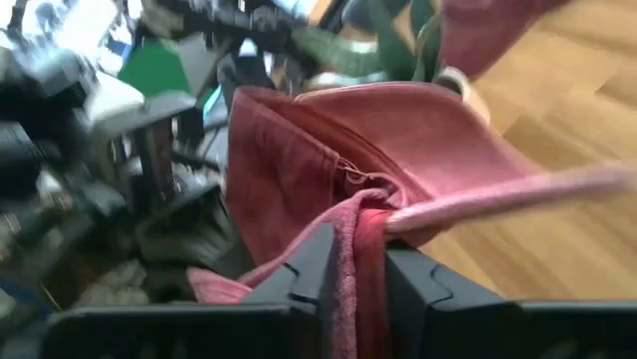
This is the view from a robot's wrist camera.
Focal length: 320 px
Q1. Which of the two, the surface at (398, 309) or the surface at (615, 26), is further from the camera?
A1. the surface at (615, 26)

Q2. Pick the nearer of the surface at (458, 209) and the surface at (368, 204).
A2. the surface at (458, 209)

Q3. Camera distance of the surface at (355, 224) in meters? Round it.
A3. about 0.10m

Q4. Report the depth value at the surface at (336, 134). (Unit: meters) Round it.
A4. about 0.16m

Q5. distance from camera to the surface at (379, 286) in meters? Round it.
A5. about 0.09m

